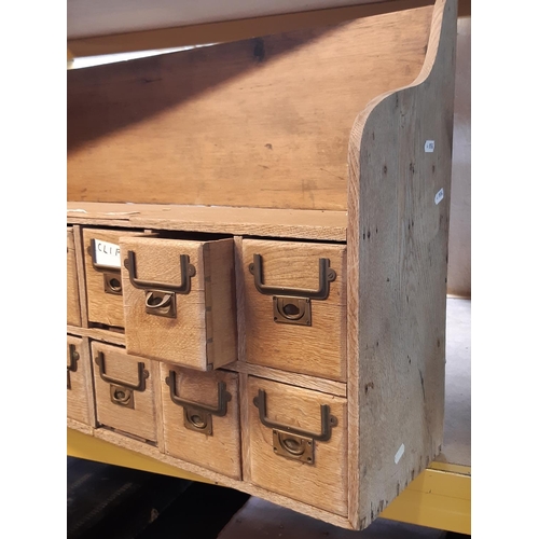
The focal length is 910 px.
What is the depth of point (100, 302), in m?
1.26
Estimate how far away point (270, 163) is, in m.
1.38
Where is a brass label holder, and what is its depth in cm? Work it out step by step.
Pixel: (293, 296)
Edges: (257, 289), (328, 295)
Size in the image = √((328 - 257)² + (295 - 289)²) = 71 px
Real size ≈ 8.2 cm
Distance from the camera = focal length × real size / size in the image = 910 × 8.2 / 71 = 105.1 cm
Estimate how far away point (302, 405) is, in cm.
106.6
